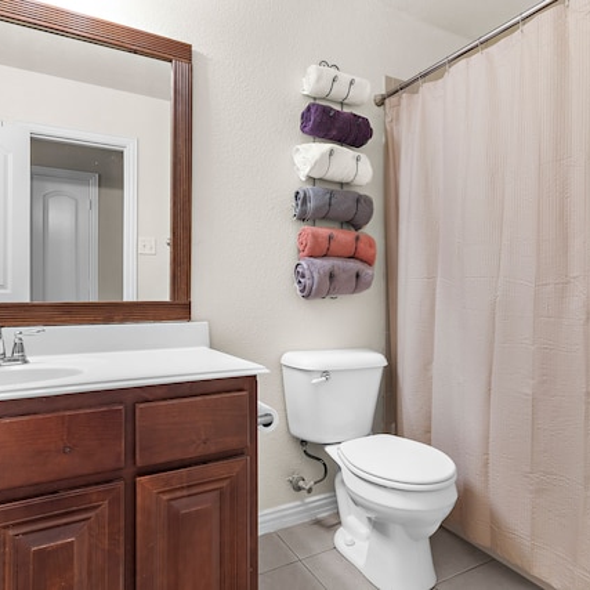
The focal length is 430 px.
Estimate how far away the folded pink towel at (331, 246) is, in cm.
182.5
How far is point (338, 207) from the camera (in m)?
1.832
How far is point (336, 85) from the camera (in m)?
1.828
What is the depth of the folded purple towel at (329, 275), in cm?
181.2
